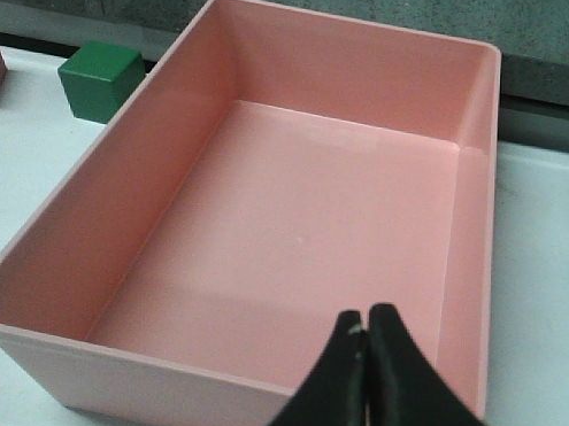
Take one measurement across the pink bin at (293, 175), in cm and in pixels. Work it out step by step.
Actual span ~ 24.6 cm
Opposite edges: (37, 211), (490, 230)
Span in pixels = sqrt((490 - 37)**2 + (230 - 211)**2) = 453 px
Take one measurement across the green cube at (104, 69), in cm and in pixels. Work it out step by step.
Actual span ~ 6.9 cm
Opposite edges: (71, 109), (123, 47)
Span in pixels = sqrt((123 - 71)**2 + (109 - 47)**2) = 81 px
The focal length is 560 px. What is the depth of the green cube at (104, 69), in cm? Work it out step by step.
Distance from the camera = focal length * actual span / span in pixels = 560 * 6.9 / 81 = 47.7 cm
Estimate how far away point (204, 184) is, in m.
0.455
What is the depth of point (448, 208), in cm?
46.9
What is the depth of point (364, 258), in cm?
42.2
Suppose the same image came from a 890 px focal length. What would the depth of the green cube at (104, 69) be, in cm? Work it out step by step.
Distance from the camera = focal length * actual span / span in pixels = 890 * 6.9 / 81 = 75.8 cm
